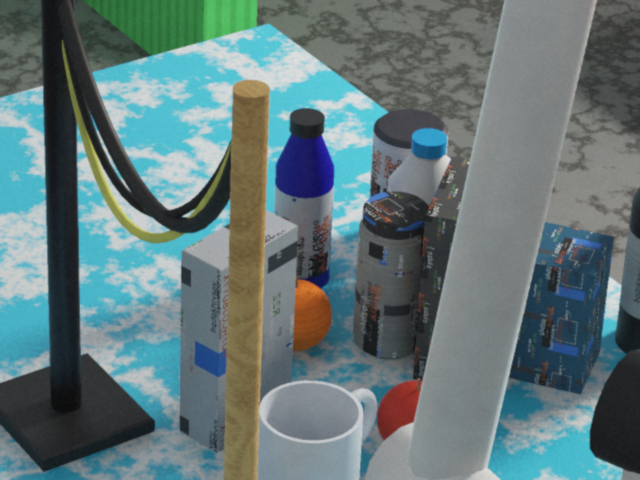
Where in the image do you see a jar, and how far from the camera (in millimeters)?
(389,274), 1997 millimeters

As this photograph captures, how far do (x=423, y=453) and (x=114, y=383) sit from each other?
1.258 feet

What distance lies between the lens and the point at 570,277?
1.96 meters

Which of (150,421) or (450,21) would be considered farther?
(450,21)

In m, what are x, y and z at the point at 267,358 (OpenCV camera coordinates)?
(-0.042, 0.094, 1.936)

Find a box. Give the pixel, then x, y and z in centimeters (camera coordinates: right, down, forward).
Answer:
[564, 309], at (19.9, 5.7, 198.0)

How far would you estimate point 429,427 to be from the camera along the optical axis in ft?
5.49

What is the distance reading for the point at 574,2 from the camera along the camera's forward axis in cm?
151.8

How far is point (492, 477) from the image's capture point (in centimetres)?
168.8

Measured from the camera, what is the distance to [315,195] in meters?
2.08

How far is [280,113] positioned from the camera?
239.4cm

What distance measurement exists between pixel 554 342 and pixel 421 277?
0.415 ft

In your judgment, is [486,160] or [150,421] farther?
[150,421]

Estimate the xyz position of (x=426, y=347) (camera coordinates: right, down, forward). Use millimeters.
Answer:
(88, 89, 2006)

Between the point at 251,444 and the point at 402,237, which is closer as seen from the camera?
the point at 251,444

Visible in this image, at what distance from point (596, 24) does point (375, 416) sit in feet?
7.59

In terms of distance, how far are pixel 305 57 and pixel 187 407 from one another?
2.138 ft

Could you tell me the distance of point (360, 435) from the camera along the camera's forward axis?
1.85 metres

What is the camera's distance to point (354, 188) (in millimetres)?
2281
